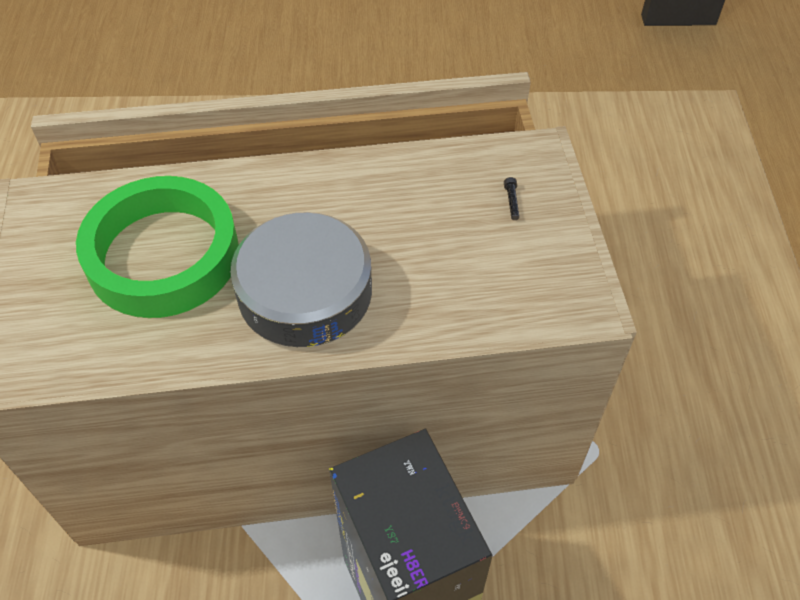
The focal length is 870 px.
**So how far is the bolt at pixel (512, 197) from the can at pixel (302, 279) (centimeters)?**
16.4 cm

**How much distance separates the camera from the can at pixel (302, 279) (centimeters)?**
51.4 cm

**Please tell me the depth of the point at (114, 262) as seen from the camera. Answer in centimeters.**
56.6 cm

**From this vantage point, how far off is the point at (434, 87) (centimeters)?**
67.7 cm

**Let me check the distance from the point at (114, 262) to the point at (52, 524). Answer in centimeters.**
25.8 cm

**Report the depth value at the point at (765, 224). Answer in centimeters.**
87.4 cm

